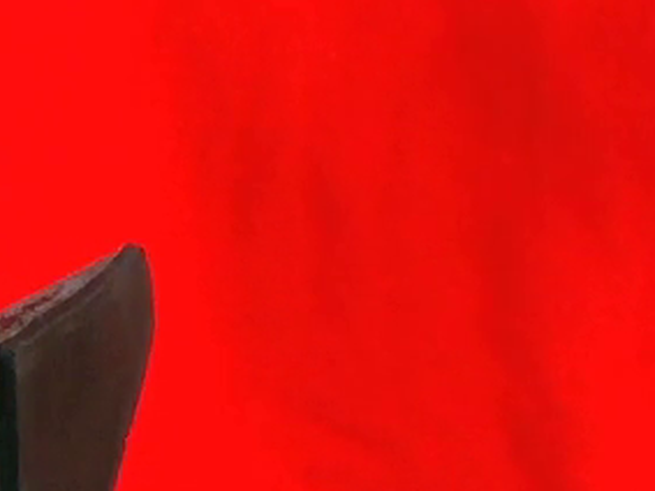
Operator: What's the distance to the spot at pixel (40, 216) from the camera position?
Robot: around 0.332 m
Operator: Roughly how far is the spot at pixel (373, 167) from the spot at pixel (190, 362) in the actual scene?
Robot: around 0.084 m
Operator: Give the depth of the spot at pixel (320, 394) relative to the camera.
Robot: around 0.301 m
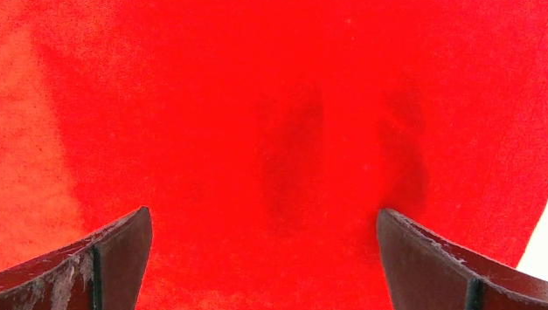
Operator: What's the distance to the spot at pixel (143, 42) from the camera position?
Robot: around 0.145 m
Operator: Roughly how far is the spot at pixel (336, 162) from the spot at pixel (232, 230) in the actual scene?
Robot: around 0.054 m
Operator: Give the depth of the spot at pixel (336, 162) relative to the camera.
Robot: around 0.148 m
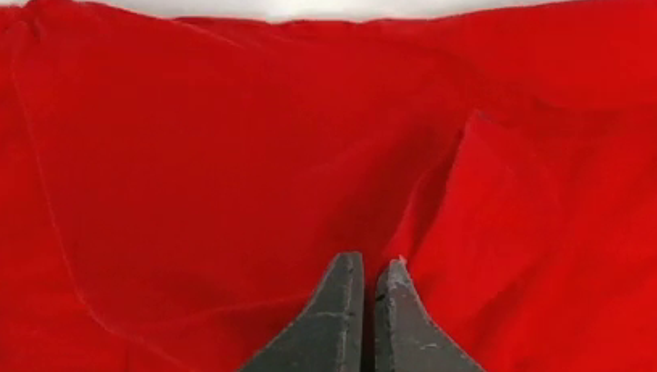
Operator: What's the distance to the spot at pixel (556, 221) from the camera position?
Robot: around 0.304 m
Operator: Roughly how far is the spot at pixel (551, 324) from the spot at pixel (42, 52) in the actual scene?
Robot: around 0.239 m
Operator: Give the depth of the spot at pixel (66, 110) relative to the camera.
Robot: around 0.272 m
